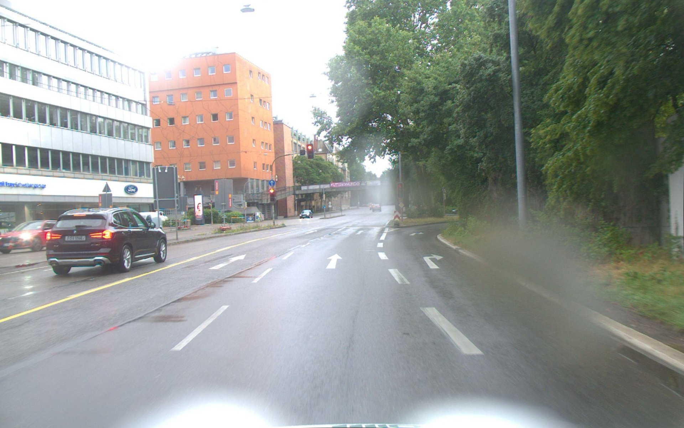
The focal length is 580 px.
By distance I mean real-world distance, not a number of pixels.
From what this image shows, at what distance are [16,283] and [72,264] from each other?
1205 mm

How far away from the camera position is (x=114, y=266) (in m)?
14.4

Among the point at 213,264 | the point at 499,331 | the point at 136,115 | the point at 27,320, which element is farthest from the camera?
the point at 136,115

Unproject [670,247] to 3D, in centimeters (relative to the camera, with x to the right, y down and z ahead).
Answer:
(654, 71, 1164)

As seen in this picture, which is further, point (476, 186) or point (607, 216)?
point (476, 186)

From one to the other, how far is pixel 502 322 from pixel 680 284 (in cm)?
277

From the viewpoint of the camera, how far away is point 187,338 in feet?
22.6

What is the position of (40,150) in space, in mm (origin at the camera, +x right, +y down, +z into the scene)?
(-24545, -4580, 45887)

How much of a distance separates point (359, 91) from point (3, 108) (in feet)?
100

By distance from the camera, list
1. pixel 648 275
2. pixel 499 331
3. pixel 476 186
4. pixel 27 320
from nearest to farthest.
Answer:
pixel 499 331, pixel 27 320, pixel 648 275, pixel 476 186

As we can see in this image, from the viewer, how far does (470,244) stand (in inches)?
850

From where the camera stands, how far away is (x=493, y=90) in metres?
22.3

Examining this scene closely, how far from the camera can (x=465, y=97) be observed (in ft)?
75.8

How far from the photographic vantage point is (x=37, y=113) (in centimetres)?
4583

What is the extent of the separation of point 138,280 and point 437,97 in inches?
805

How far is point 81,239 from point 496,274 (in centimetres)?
993

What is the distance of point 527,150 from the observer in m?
23.2

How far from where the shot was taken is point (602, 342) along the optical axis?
668cm

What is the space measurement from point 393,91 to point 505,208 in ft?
86.8

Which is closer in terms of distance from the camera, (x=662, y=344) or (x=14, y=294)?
(x=662, y=344)

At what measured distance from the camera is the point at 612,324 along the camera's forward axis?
7.32 meters

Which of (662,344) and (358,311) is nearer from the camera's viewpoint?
(662,344)

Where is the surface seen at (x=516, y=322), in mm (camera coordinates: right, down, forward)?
(2322, 1477, 7936)
